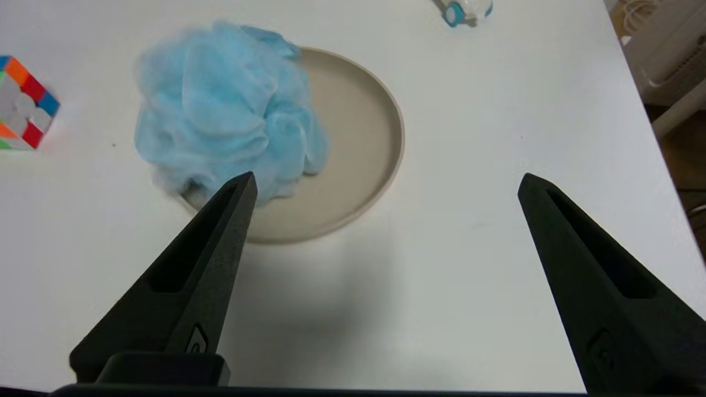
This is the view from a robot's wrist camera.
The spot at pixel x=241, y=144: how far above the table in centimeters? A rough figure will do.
Approx. 9 centimeters

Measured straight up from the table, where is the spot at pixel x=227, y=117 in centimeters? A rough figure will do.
Approx. 10 centimeters

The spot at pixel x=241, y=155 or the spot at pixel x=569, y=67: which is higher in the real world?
The spot at pixel x=241, y=155

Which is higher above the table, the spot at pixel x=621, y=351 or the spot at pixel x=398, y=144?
The spot at pixel x=621, y=351

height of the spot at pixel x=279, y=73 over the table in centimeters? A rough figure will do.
Approx. 10 centimeters

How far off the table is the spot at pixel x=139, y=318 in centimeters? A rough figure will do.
Approx. 20 centimeters

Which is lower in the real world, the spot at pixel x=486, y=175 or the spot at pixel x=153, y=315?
The spot at pixel x=486, y=175

